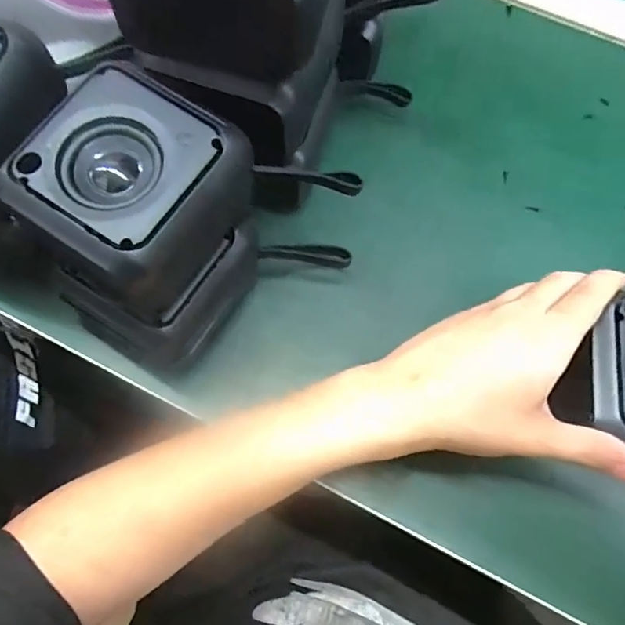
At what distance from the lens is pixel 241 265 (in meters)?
0.289

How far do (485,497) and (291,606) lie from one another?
162 millimetres

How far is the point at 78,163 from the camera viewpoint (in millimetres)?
221

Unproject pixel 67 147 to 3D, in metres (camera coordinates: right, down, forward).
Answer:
(-0.109, -0.073, 0.221)

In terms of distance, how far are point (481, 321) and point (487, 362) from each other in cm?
2.3

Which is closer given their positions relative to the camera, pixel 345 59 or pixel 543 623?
pixel 345 59

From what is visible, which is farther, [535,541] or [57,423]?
[57,423]

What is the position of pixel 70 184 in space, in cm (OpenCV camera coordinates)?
(-10.6, -5.6, 21.8)

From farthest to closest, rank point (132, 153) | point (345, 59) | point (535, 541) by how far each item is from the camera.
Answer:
point (345, 59) → point (535, 541) → point (132, 153)

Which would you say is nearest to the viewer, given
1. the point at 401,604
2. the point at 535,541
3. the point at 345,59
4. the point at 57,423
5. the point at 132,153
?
the point at 132,153

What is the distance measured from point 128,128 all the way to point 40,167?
4.1cm

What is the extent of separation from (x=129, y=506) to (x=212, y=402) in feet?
0.276

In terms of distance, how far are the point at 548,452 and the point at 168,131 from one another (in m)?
0.231

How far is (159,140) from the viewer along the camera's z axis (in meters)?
0.223

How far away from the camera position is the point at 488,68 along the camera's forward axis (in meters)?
0.403

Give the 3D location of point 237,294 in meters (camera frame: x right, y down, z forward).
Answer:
(-0.046, -0.011, 0.299)

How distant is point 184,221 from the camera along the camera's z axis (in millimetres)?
223

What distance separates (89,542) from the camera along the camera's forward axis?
234mm

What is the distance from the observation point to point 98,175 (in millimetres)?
225

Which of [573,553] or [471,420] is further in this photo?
[573,553]

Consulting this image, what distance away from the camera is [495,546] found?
297mm

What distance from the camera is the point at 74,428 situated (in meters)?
0.495

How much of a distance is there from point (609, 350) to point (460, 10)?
0.978 ft
